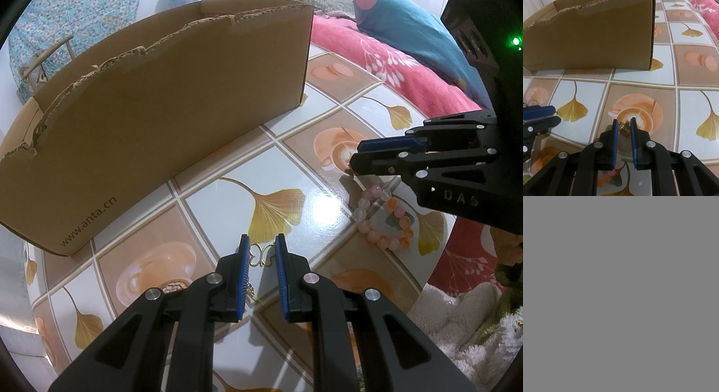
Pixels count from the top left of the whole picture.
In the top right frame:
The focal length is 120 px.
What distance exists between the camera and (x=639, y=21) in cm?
10.2

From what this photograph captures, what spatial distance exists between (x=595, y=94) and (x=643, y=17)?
12.0 centimetres

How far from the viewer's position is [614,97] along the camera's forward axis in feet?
0.520

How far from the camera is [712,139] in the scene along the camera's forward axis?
103mm

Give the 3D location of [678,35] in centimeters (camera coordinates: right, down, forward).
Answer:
(12.2, -13.2, 19.7)

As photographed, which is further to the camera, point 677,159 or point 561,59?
point 561,59

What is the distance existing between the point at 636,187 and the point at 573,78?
187mm

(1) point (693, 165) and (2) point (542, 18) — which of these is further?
(2) point (542, 18)

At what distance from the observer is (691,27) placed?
201 mm

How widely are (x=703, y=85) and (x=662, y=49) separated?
98mm

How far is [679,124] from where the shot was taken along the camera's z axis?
125mm

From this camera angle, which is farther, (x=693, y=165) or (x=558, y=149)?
(x=558, y=149)

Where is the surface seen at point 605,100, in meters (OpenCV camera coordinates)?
(-0.021, 0.004, 0.158)

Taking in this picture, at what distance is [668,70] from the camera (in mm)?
164

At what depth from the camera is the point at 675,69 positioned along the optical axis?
0.163 m

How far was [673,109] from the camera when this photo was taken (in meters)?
0.136

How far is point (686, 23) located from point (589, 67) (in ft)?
0.842
